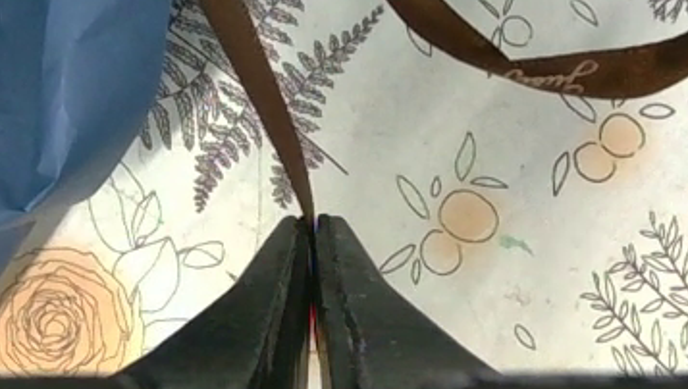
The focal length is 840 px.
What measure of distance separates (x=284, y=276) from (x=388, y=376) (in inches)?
1.35

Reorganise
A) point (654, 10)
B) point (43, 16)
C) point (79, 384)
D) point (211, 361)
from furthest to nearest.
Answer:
point (654, 10) → point (43, 16) → point (211, 361) → point (79, 384)

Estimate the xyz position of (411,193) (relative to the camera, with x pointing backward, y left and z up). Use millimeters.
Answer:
(-184, -15, 0)

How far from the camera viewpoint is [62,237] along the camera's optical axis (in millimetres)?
193

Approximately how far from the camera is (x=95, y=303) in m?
0.193

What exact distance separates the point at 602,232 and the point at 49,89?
0.379ft

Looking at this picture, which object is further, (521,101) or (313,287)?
(521,101)

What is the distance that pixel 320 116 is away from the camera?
0.608 feet

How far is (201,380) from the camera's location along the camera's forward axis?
78mm

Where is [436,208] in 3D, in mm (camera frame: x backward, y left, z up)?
(-183, -20, -3)

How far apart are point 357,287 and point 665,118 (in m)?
0.100

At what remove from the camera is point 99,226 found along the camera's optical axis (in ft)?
0.629

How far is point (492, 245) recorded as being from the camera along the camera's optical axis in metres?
0.183

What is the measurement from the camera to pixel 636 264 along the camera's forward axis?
17.9 cm

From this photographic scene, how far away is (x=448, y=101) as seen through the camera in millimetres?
182

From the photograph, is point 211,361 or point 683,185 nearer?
point 211,361

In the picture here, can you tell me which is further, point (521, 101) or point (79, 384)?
point (521, 101)

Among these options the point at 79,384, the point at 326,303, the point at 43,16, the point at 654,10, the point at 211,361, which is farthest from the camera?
the point at 654,10

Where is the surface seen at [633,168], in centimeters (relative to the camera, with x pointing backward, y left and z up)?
(-17.9, -6.1, 0.6)

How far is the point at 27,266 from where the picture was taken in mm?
194

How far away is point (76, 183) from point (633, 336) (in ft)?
0.387

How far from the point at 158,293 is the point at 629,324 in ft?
0.338

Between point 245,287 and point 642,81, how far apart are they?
0.063m
